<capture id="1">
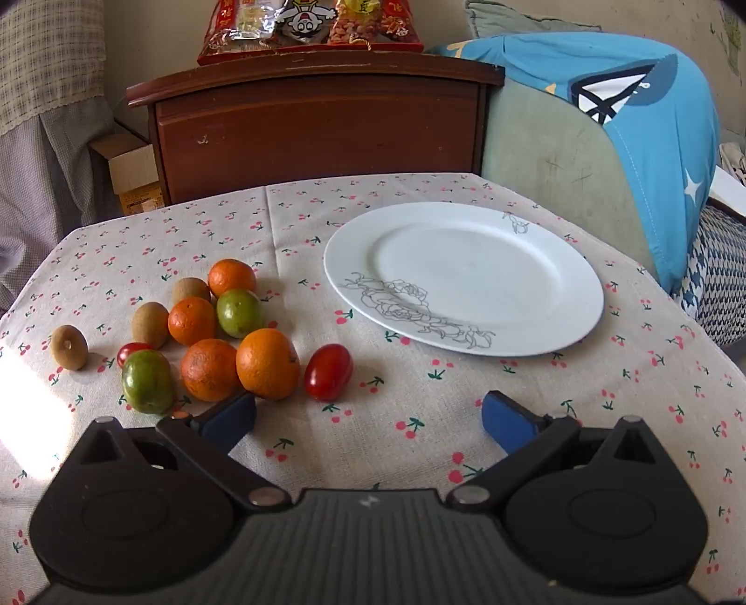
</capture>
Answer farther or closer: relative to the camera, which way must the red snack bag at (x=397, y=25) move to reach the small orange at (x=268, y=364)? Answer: closer
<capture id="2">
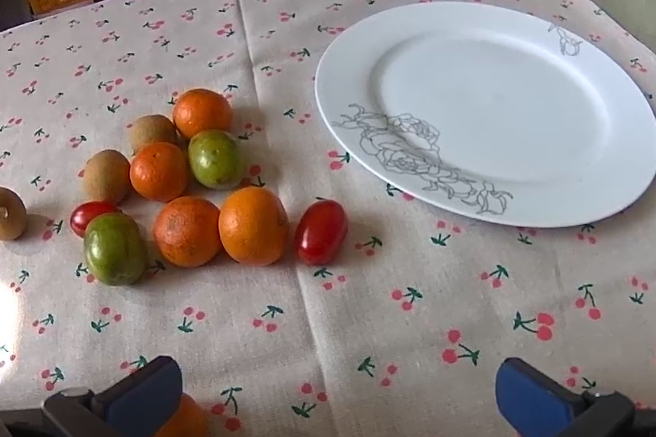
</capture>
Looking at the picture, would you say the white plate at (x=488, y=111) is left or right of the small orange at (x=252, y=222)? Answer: right
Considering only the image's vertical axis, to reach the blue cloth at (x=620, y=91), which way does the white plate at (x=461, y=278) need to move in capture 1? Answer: up
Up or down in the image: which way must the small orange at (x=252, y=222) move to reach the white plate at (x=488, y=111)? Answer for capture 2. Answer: up
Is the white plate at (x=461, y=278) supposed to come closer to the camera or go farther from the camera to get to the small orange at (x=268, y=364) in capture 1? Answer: closer
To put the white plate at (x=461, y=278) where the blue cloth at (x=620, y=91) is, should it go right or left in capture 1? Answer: right
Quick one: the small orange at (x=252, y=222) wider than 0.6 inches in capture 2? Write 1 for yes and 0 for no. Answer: 1
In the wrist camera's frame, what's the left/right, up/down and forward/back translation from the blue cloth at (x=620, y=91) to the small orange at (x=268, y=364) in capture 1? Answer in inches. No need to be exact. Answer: 10 inches left; 9 inches down; 2 inches back
